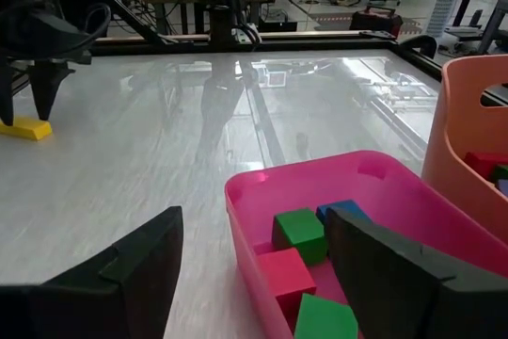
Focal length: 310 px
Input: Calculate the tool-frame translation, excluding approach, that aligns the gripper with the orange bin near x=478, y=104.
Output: right by 7.4in and up by 0.8in
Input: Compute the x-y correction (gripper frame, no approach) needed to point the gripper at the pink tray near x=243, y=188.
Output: right by 0.1in and down by 1.1in
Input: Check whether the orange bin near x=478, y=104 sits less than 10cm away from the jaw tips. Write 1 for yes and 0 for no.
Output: 0
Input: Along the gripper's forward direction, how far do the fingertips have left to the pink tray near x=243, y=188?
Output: ~3.7in
